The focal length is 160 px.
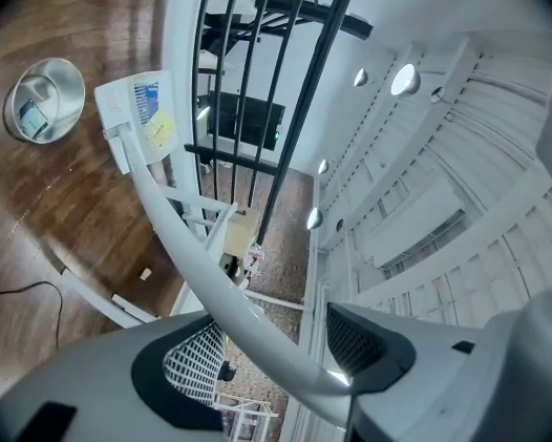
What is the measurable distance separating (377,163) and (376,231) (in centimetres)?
191.7

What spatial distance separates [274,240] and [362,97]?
511.5 centimetres

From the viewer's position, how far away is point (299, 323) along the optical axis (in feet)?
10.248

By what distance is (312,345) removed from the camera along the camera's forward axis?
272.3cm

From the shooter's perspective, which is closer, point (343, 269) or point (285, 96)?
point (343, 269)

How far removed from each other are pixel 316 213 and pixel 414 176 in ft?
6.548

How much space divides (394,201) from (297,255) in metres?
2.682

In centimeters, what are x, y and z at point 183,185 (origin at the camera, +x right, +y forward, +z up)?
(-89.9, 139.3, 34.9)

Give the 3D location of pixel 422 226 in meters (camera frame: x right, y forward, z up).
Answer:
(1.744, 1.482, -0.054)

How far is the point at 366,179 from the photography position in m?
3.554

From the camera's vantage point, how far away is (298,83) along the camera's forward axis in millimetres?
3944

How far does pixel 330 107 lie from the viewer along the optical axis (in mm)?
4263

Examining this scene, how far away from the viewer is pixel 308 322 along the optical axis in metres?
3.116

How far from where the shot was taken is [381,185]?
8.688ft

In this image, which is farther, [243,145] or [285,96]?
[243,145]

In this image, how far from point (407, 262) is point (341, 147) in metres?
4.645

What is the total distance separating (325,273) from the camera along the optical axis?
3.885 meters

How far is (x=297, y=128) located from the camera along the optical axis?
0.932 metres

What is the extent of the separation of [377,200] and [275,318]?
3.275 meters

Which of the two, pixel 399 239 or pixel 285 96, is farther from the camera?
pixel 285 96

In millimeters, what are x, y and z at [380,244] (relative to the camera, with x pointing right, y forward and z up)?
(1606, 2156, -351)

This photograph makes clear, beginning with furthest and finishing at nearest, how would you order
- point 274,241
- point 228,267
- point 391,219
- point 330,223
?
point 330,223, point 274,241, point 391,219, point 228,267

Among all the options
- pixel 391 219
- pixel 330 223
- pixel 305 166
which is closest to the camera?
pixel 391 219
